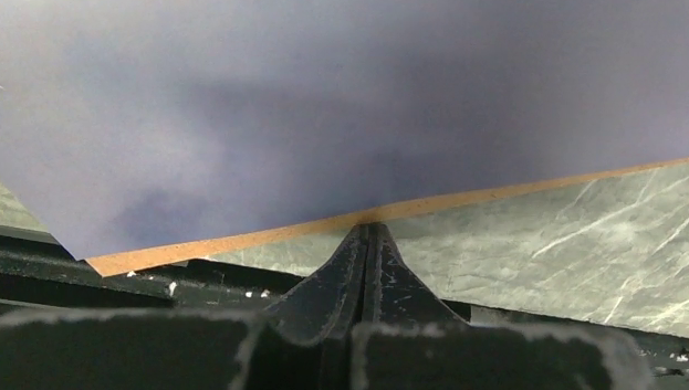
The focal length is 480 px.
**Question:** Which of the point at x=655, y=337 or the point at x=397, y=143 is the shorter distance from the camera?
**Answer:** point at x=397, y=143

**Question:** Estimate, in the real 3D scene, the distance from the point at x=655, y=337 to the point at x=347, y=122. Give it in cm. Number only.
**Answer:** 17.1

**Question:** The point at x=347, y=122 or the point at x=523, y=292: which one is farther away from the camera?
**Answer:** point at x=523, y=292

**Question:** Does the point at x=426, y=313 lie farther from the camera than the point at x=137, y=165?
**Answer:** No.

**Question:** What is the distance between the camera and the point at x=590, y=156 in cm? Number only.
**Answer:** 12.5

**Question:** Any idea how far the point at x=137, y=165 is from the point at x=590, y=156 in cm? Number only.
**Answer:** 12.2

